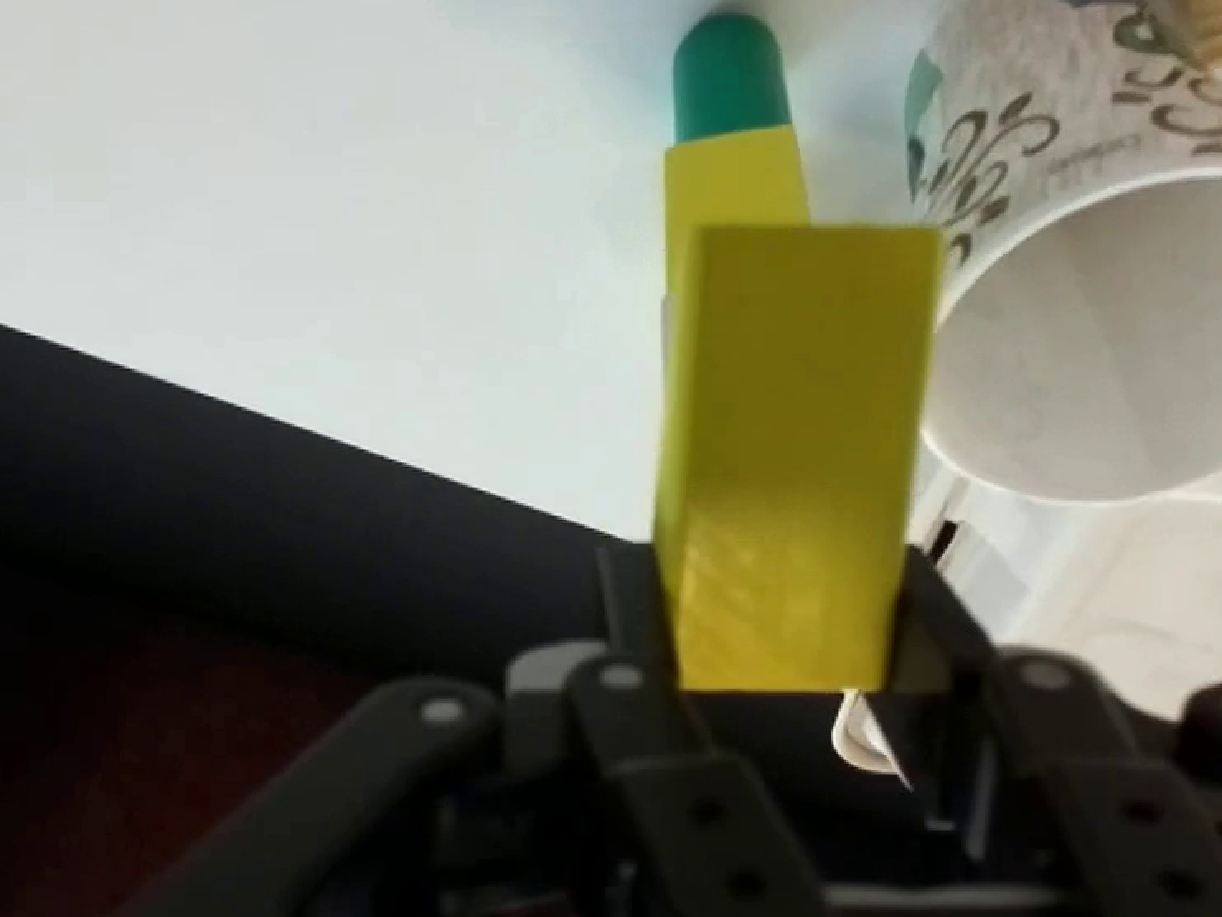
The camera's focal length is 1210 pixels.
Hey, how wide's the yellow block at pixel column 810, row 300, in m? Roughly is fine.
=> 0.03 m
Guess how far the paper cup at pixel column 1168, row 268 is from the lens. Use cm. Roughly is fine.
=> 29 cm
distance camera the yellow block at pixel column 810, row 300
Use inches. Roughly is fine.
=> 6 in
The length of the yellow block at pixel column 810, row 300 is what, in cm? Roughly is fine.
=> 6 cm
